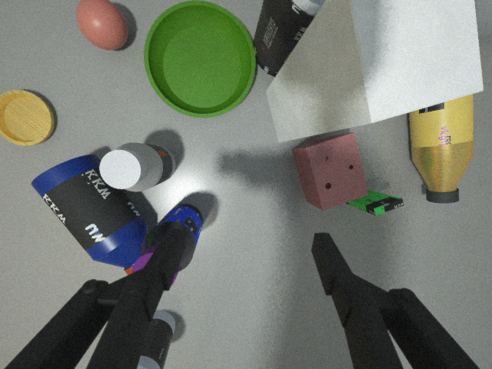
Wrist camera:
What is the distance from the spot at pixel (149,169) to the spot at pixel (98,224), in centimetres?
7.7

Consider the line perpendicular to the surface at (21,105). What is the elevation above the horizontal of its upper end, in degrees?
90

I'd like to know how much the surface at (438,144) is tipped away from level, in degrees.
49

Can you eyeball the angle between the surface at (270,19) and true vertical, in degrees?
0

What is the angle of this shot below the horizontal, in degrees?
80

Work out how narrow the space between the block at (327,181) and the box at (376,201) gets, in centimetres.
1.2

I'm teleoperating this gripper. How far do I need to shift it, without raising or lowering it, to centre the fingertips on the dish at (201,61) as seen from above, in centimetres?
14.2

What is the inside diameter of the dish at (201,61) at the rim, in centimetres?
10.6

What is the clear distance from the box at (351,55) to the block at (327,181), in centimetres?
1.0

